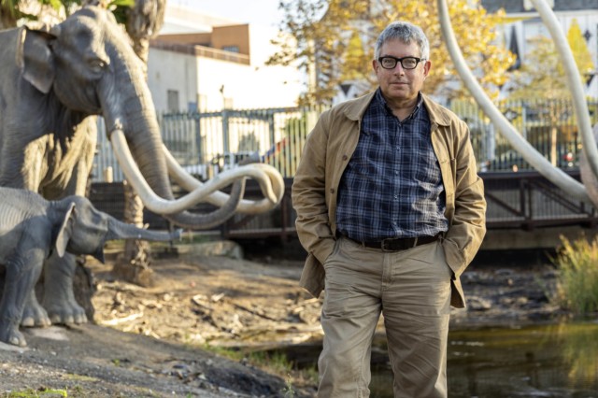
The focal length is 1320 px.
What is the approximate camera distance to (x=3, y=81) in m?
10.1

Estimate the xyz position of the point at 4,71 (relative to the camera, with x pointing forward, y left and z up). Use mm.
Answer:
(10125, 2264, 980)

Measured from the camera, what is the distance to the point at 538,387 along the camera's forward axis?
9.84 metres

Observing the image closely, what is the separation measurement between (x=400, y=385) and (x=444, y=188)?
2.66 feet

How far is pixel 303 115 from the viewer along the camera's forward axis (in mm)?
24219

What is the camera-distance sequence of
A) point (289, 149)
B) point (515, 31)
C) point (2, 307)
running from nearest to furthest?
point (2, 307) → point (289, 149) → point (515, 31)

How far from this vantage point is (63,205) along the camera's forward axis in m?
9.39

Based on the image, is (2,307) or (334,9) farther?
(334,9)

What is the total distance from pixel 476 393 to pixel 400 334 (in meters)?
4.65

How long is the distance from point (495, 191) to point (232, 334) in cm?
827

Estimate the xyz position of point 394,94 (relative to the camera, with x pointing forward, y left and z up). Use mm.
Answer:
(5125, -372, 405)

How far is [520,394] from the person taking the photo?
9555mm

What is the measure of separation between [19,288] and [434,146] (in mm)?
4593

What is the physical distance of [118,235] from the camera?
9.70m

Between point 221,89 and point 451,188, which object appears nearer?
point 451,188

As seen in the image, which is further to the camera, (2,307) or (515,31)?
(515,31)

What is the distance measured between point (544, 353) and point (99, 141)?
15.9 m

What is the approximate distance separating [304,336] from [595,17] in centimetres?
5528

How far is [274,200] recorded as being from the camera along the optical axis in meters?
9.72

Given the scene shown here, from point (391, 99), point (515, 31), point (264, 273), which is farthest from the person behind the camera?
point (515, 31)

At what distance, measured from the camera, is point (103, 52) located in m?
9.98

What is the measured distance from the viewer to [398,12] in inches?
1066

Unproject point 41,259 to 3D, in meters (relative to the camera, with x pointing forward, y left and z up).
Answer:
(9.14, 1.78, -0.42)
